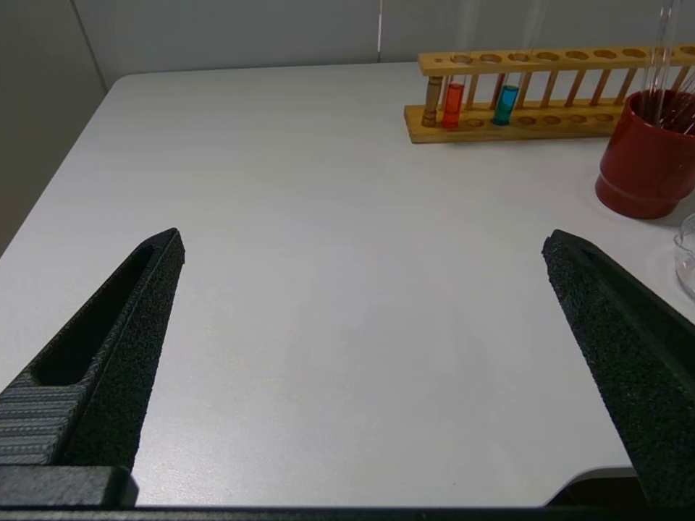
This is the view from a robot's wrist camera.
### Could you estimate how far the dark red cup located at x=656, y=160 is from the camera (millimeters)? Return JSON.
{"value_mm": 389}

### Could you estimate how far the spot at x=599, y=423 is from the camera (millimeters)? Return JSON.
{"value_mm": 301}

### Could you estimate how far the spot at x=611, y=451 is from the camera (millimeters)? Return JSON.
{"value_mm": 289}

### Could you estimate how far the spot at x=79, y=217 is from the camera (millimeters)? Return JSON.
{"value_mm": 439}

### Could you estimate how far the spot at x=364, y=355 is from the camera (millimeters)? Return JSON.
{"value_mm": 335}

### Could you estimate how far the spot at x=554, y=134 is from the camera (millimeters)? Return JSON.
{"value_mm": 516}

